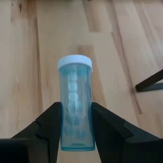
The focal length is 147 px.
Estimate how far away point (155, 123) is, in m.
0.217
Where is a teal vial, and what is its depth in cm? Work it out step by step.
Location: (74, 106)
Endpoints: (74, 54), (77, 150)
Apparent span = √((77 - 74)² + (150 - 54)²) = 96 px
True span ≈ 5.9 cm
Depth = focal length × true span / apparent span = 147 × 5.9 / 96 = 9.0 cm
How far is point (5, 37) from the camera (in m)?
0.241
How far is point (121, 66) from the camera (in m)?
0.248
